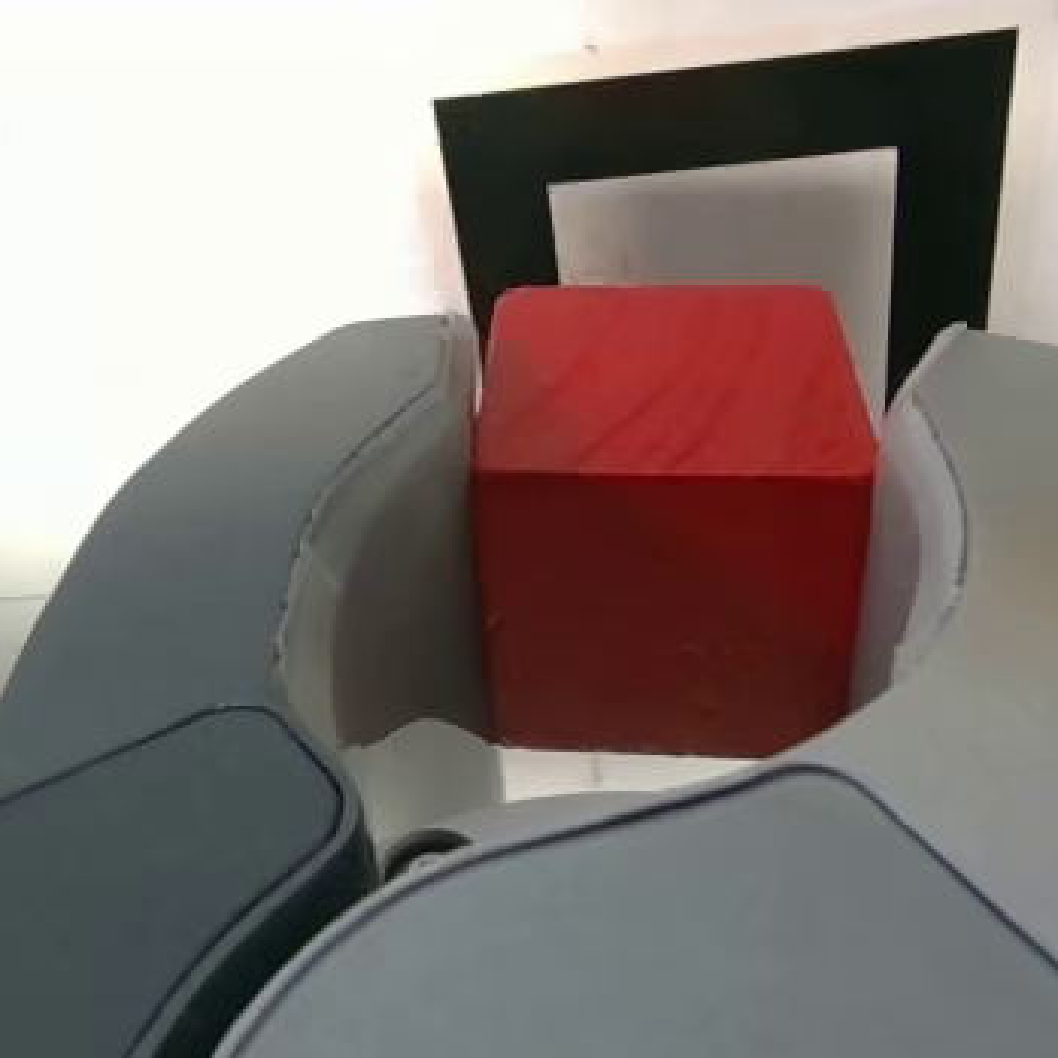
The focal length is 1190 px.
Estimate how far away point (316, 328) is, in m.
0.235
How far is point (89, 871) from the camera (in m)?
0.067
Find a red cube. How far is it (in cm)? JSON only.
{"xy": [741, 601], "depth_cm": 11.3}
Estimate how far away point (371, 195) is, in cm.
21.7
